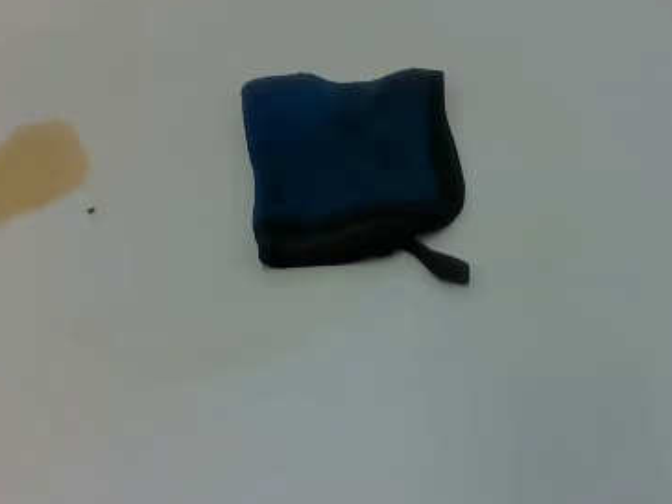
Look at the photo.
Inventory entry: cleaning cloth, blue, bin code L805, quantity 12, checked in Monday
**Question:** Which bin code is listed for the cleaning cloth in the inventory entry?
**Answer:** The listed bin code is L805.

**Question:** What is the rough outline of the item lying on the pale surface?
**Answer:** Roughly square, with wavy edges

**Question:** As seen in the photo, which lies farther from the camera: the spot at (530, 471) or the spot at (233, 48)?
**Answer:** The spot at (233, 48) is the more distant one.

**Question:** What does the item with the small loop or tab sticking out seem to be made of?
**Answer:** It seems to be made of soft fabric.

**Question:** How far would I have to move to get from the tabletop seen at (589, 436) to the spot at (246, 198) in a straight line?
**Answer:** Roughly 218 mm in a straight line.

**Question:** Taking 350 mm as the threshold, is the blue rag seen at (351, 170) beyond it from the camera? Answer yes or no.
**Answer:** Yes

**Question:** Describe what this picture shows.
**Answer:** A dark blue, folded cloth-like item with black edging and a small tab lies on a plain pale surface, with a tan patch at the left edge.

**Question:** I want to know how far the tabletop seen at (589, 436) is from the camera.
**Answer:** Roughly 490 mm.

